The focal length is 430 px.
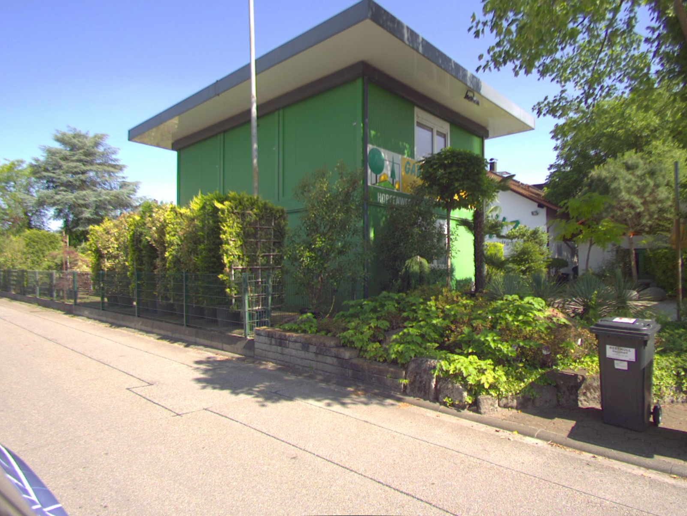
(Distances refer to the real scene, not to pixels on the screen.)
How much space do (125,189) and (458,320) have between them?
58.3 meters

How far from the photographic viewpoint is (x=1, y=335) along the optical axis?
9852 mm

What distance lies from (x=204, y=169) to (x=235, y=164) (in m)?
1.90

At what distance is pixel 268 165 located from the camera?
12.0 m

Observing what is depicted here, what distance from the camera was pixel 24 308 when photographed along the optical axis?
17.0 m

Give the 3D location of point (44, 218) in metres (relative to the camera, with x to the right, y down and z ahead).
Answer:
(-37.49, -4.88, 55.13)

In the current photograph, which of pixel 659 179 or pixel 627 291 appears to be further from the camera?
pixel 659 179

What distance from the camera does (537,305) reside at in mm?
5653

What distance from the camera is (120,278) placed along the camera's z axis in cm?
1143

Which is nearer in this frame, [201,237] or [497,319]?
[497,319]

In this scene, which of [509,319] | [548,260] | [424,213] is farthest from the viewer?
[548,260]

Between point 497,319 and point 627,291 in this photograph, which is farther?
point 627,291

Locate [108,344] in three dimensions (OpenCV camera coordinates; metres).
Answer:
(-4.69, 1.67, 8.74)

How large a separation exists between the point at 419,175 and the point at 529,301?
4.77 metres

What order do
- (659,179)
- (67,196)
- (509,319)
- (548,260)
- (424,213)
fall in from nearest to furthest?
(509,319) < (424,213) < (548,260) < (659,179) < (67,196)

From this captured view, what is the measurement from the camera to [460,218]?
36.2ft

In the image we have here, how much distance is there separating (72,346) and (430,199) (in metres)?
7.77

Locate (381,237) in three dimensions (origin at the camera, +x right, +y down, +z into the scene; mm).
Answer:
(824, -429, 9025)

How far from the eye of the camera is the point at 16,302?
765 inches

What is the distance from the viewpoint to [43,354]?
24.5ft

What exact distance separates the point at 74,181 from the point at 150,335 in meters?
48.8

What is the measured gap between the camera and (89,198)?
52796mm

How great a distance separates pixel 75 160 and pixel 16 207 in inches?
342
